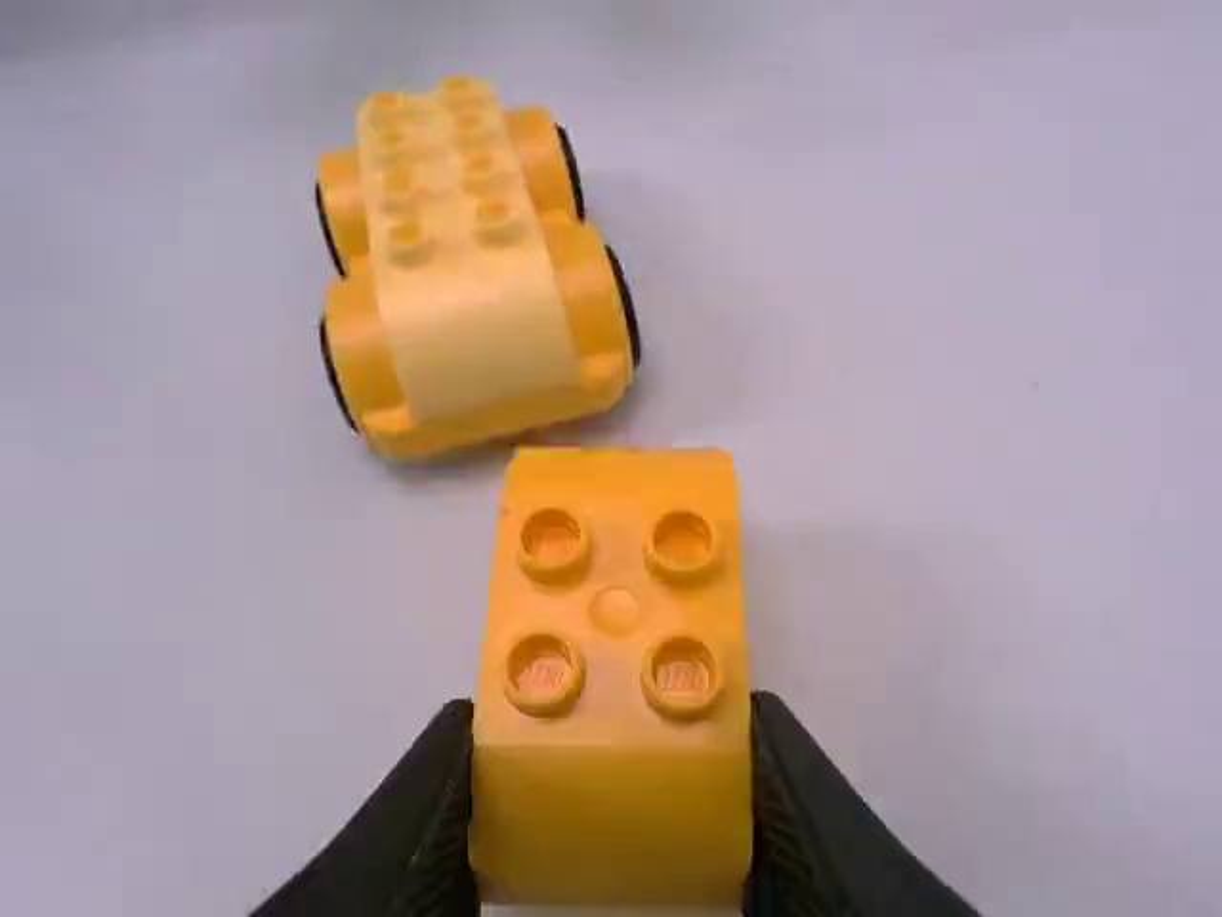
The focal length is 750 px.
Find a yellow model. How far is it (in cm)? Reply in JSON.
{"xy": [478, 319], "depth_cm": 13.5}
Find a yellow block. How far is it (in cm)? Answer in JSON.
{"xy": [613, 705], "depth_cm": 8.6}
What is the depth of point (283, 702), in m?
0.13
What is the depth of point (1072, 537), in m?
0.14
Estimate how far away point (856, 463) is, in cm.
15.2
